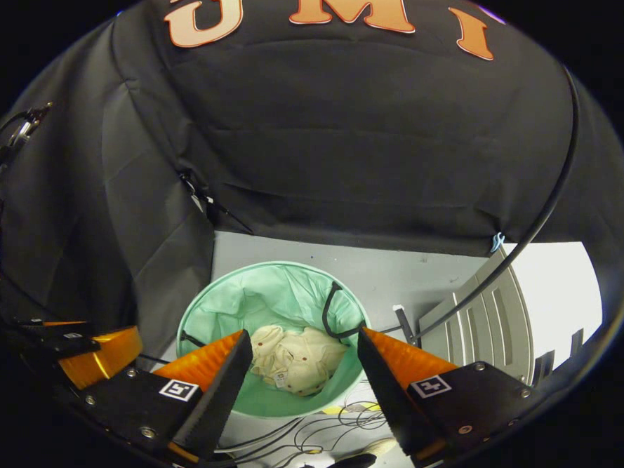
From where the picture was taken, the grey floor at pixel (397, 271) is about 103.9 centimetres away.
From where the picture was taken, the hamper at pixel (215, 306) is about 47.2 centimetres away.
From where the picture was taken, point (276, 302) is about 56.1 centimetres away.
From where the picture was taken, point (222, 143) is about 70.5 centimetres away.
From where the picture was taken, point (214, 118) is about 62.2 centimetres away.
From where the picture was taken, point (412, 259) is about 107.7 centimetres away.
